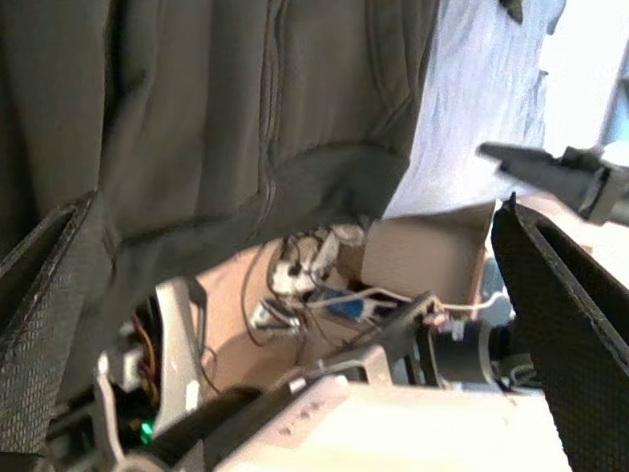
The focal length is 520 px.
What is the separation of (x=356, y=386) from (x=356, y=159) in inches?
8.93

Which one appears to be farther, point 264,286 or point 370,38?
point 264,286

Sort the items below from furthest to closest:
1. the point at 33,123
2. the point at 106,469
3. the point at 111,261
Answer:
the point at 106,469 → the point at 111,261 → the point at 33,123

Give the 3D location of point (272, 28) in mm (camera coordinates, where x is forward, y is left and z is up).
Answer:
(284, 24, 113)

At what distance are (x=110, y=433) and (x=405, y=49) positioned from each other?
671mm

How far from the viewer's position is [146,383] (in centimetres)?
85.3

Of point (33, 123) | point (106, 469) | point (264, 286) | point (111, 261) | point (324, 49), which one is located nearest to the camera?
point (33, 123)

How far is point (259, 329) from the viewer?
4.721 feet

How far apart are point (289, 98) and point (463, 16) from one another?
0.38 metres

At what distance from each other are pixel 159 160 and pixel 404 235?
1.41 metres

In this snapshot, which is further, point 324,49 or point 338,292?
point 338,292

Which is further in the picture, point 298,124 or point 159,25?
point 298,124

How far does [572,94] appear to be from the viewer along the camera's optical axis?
1306 millimetres

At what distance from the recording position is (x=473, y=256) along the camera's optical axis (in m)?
1.49

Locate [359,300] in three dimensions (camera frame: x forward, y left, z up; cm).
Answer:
(167.5, -12.9, -20.4)

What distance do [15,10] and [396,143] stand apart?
1.007 feet

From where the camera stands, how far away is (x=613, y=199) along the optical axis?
0.46 meters

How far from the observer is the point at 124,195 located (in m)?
0.24

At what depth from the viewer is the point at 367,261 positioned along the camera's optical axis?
1.67m

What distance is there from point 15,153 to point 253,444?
337 mm

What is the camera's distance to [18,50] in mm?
160

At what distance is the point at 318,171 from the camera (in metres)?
0.40

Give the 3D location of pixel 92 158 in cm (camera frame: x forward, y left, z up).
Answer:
(18.5, 8.3, 2.9)
